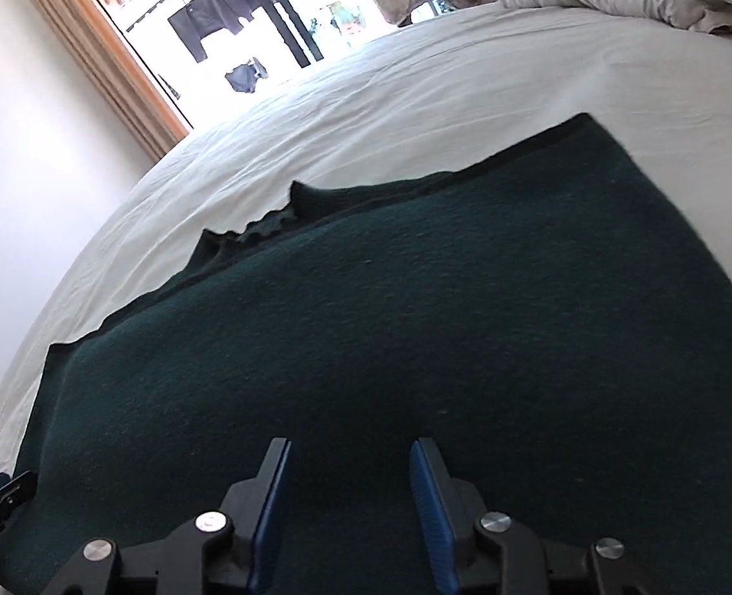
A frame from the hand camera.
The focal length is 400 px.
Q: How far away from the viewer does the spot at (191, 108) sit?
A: 281.8 cm
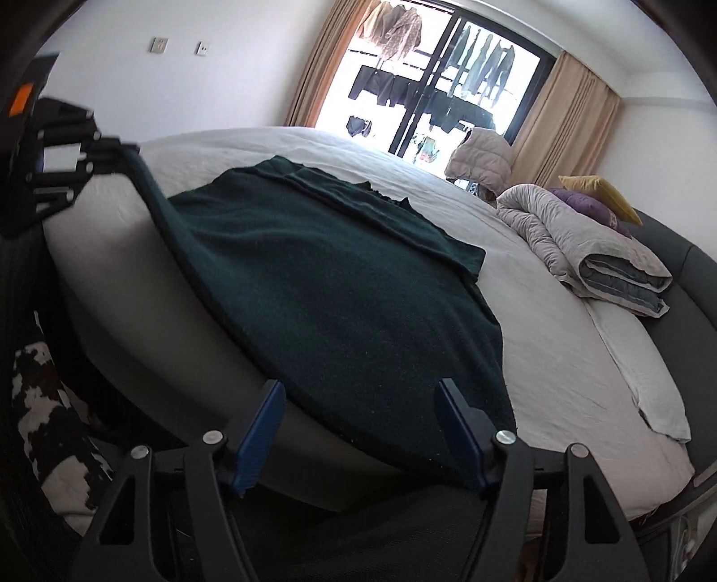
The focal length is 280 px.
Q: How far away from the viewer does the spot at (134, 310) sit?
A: 17.2 cm
